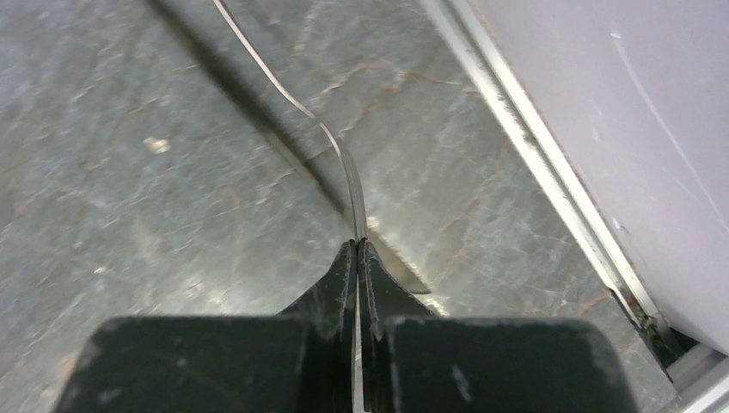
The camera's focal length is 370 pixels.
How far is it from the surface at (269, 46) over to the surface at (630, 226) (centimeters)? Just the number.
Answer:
25.7
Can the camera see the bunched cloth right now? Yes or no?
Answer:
no
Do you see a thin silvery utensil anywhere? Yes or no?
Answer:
yes
